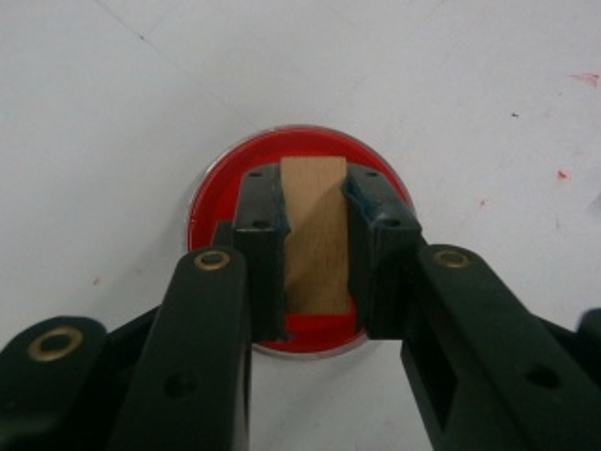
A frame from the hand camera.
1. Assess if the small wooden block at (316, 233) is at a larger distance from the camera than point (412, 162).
No.
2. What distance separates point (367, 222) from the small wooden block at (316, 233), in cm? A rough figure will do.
2 cm.
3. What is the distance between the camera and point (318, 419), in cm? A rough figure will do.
14 cm.
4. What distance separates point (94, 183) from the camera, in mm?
152 mm.
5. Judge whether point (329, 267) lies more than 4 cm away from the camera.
Yes.
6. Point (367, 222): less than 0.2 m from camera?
Yes.
